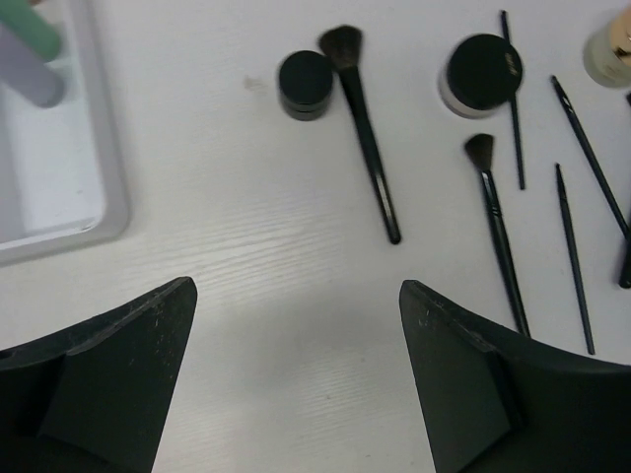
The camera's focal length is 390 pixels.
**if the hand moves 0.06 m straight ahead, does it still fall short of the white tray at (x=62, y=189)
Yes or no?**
yes

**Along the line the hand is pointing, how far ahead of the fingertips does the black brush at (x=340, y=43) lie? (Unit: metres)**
Close to 0.25 m.

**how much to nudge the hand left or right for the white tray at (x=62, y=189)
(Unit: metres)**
0.19 m left, roughly.

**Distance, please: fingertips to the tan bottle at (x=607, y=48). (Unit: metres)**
About 0.35 m.

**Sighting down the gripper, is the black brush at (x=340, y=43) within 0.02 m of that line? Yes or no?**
no

